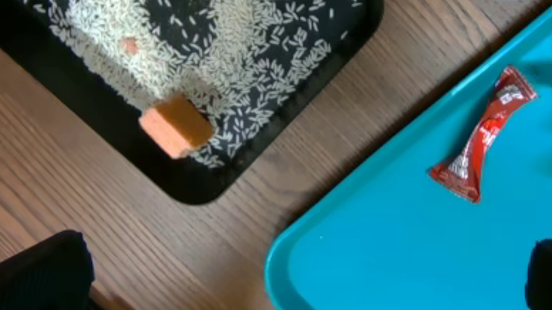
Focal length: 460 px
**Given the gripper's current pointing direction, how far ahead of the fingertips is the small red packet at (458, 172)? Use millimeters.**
Approx. 166 millimeters

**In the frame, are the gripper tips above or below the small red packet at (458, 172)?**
Below

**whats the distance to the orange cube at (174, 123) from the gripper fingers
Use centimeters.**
Approx. 21 centimeters

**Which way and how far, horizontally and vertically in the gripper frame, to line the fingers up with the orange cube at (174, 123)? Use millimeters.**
84 millimeters to the left and 71 millimeters down

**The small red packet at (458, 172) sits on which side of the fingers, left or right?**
Right

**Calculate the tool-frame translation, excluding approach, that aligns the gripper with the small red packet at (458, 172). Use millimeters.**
93 millimeters to the right and 98 millimeters down

